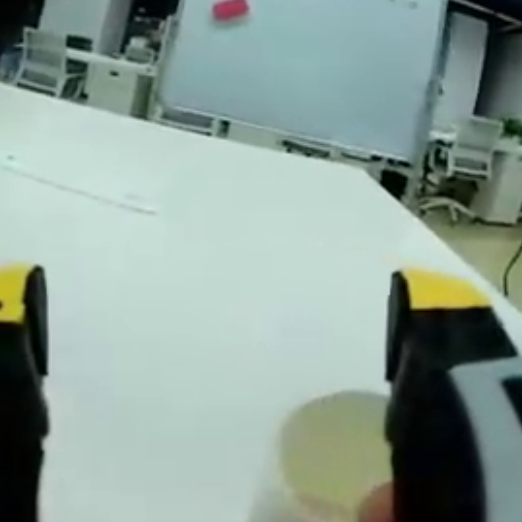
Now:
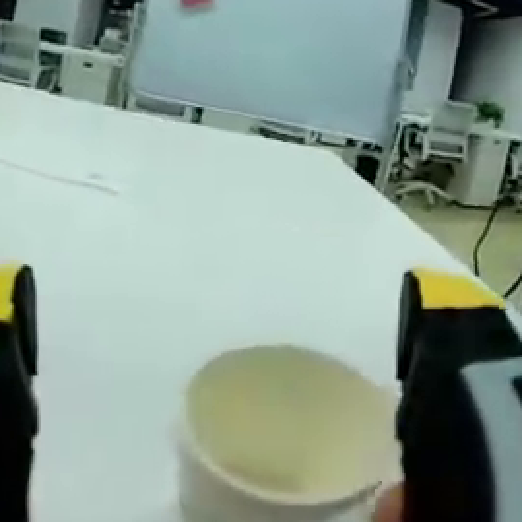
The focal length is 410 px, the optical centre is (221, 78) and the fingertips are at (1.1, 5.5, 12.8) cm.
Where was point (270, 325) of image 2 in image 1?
[291, 344]
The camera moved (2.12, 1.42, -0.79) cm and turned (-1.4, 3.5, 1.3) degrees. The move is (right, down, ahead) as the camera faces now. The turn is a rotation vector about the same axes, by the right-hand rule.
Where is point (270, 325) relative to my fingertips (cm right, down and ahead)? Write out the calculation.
Same point in image 1: (291, 344)
Lens distortion: too large to triangulate
Depth ≈ 27.7 cm
Right of the camera ≈ 3.8 cm
Down from the camera ≈ 19.3 cm
From the fingertips = (right, down, depth) − fingertips = (3.8, 19.3, 27.7) − (1.1, 5.5, 12.8) = (2.7, 13.8, 14.9) cm
Would closing now pinch that exact spot? no
